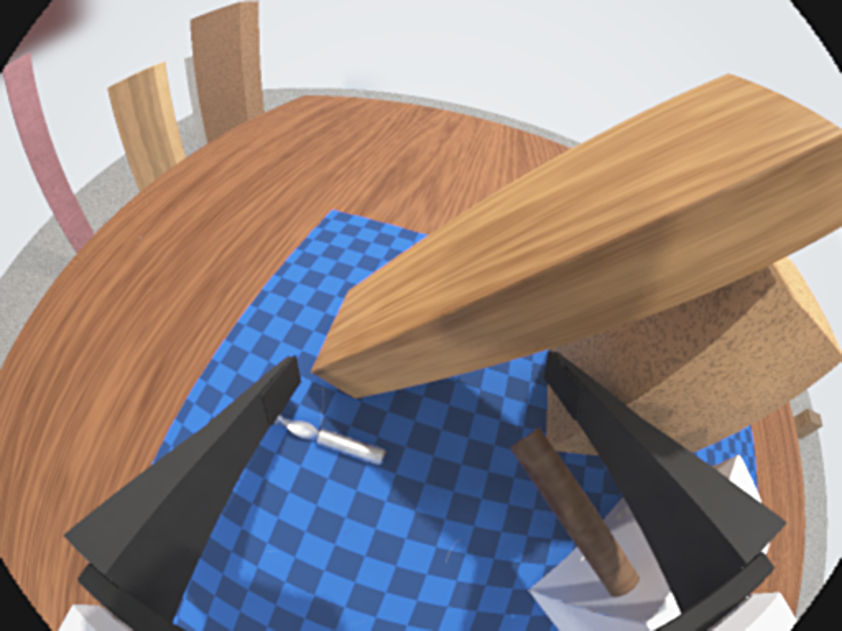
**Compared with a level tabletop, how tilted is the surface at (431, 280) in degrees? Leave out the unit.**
52

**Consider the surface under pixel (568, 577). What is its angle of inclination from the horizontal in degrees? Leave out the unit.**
90

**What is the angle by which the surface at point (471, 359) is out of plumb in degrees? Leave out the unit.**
0

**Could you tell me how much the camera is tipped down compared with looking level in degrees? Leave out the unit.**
53

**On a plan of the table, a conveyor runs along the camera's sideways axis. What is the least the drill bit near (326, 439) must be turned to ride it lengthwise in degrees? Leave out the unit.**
14

